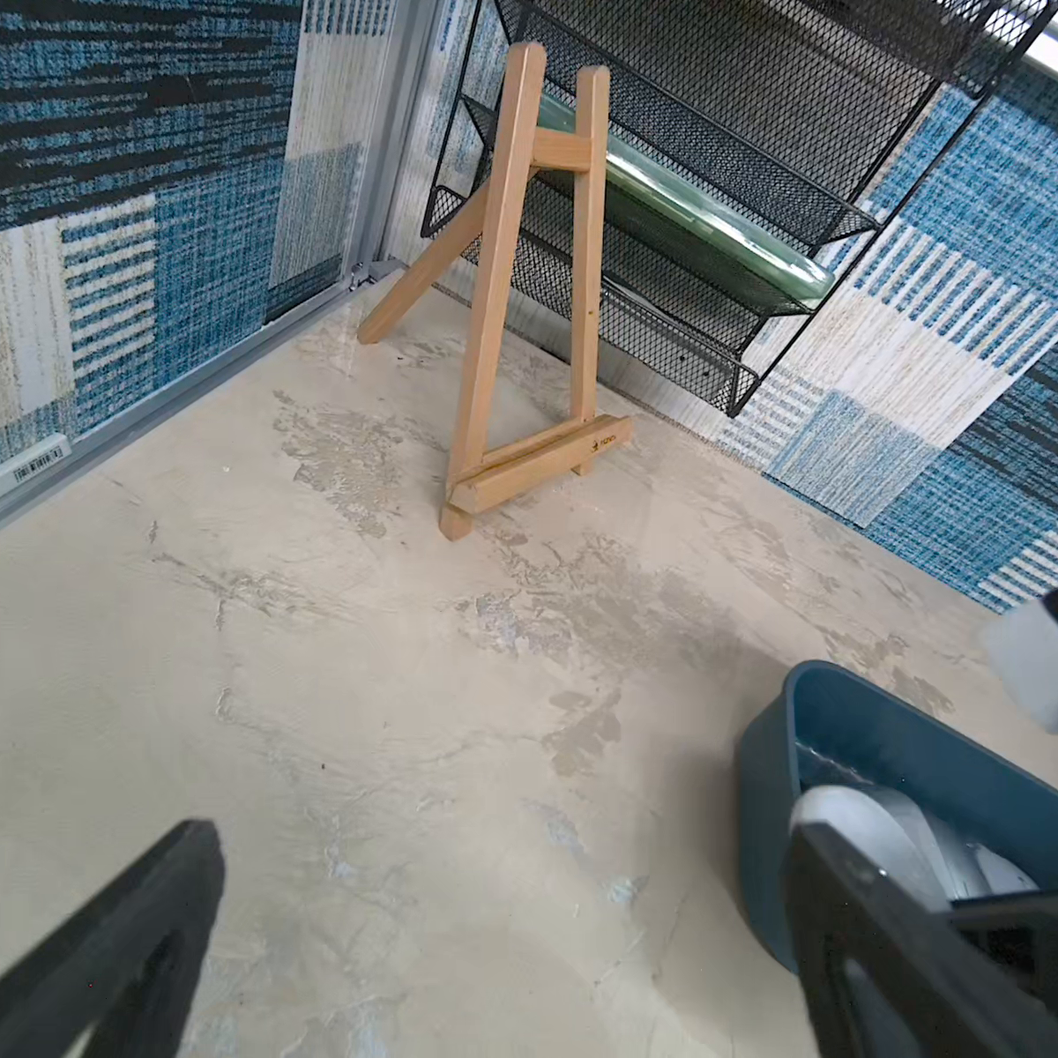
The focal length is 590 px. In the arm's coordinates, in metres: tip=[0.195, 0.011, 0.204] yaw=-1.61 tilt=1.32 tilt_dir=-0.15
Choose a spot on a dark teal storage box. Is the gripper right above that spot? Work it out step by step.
Dark teal storage box: at (833, 714)
Spot straight below the gripper: (304, 1043)
Offset right in the image ≈ 0.281 m
Offset up in the image ≈ 0.159 m
Image right, in the arm's axes = (cos(yaw), sin(yaw)) = (cos(-1.61), sin(-1.61)) = (-0.039, -0.999)
Image up, in the arm's axes = (-sin(yaw), cos(yaw)) = (0.999, -0.039)
Move = offset right · image right + offset up · image up = 0.281 · (-0.039, -0.999) + 0.159 · (0.999, -0.039) = (0.148, -0.287) m
Goal = tip + move = (0.195, 0.011) + (0.148, -0.287) = (0.343, -0.276) m
Length of the move = √(0.148² + (-0.287)²) = 0.323 m
Lined up (within 0.02 m)? 0.323 ≥ 0.02, so no
